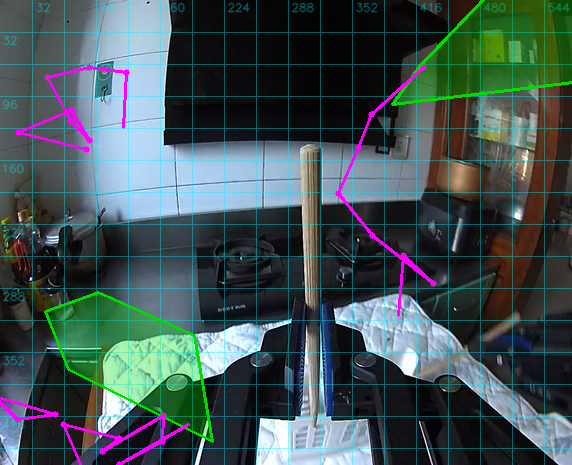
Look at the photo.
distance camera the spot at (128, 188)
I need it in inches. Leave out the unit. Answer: 34.4
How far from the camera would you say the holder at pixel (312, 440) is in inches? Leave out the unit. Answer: 10.2
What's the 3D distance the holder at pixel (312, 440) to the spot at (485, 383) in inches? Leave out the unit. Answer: 14.6
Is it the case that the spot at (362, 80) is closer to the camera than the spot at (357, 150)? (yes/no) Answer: yes
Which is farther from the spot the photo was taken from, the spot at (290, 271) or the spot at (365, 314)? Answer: spot at (290, 271)
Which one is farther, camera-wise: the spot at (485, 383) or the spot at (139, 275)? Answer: spot at (139, 275)
